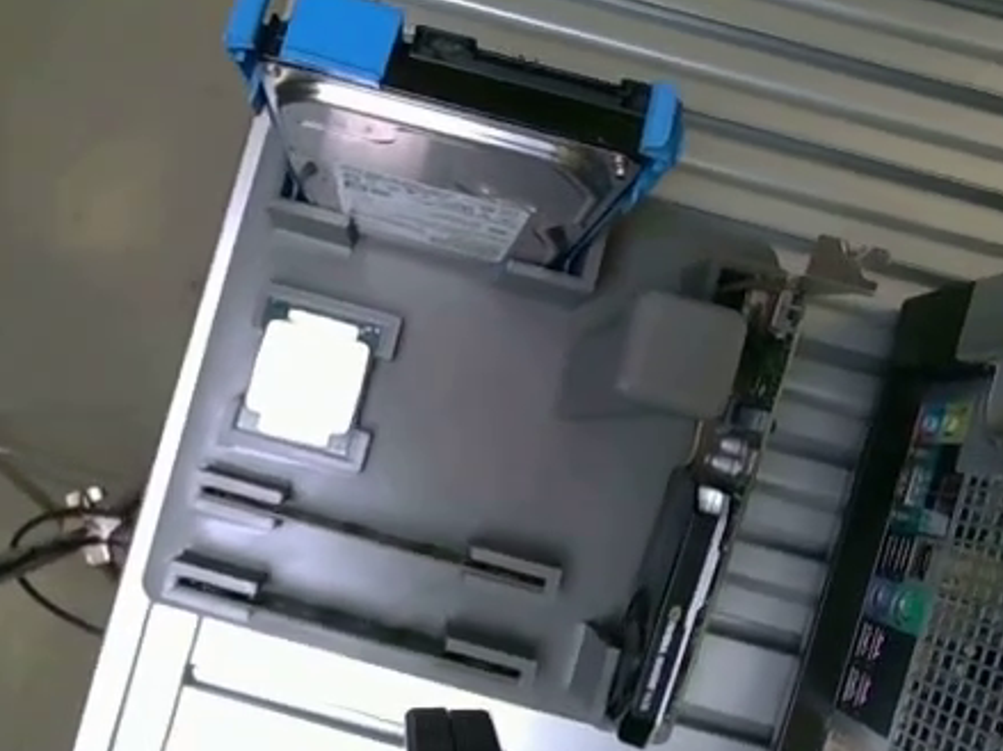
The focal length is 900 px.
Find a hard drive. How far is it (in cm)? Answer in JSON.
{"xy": [458, 149], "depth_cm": 23.4}
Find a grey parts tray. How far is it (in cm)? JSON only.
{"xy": [448, 537], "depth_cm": 36.4}
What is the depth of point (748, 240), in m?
0.371
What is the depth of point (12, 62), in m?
1.268
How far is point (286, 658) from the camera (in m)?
0.372
